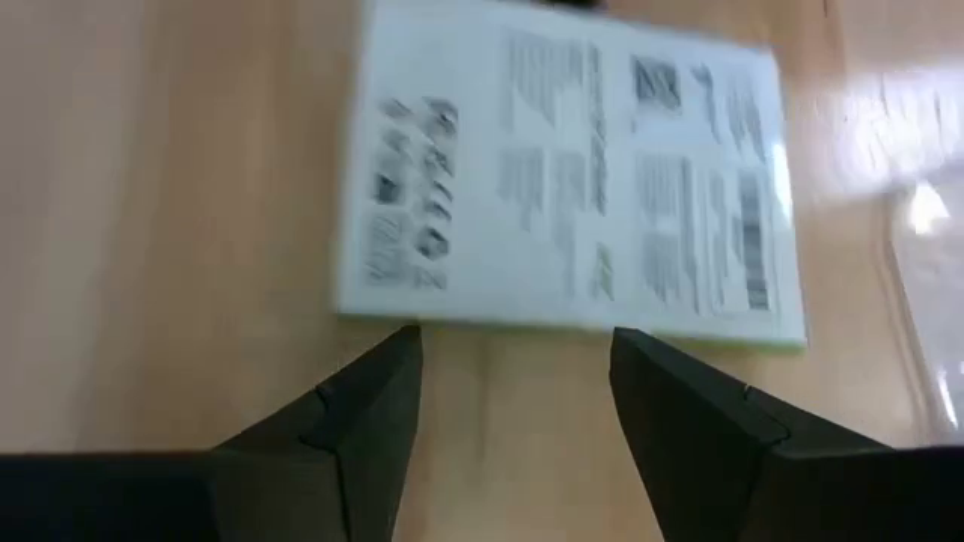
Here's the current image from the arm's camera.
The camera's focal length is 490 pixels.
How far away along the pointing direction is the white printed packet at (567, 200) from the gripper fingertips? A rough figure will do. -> 1 centimeter from the fingertips.
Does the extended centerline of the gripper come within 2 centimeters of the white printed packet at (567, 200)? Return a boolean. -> false
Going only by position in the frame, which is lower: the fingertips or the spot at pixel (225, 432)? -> In the frame, the spot at pixel (225, 432) appears lower than the fingertips.
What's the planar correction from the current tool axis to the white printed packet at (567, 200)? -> Go 0.8 centimeters right and 3.2 centimeters up.
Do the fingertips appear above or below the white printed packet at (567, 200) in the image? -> The fingertips appear below the white printed packet at (567, 200) in the image.
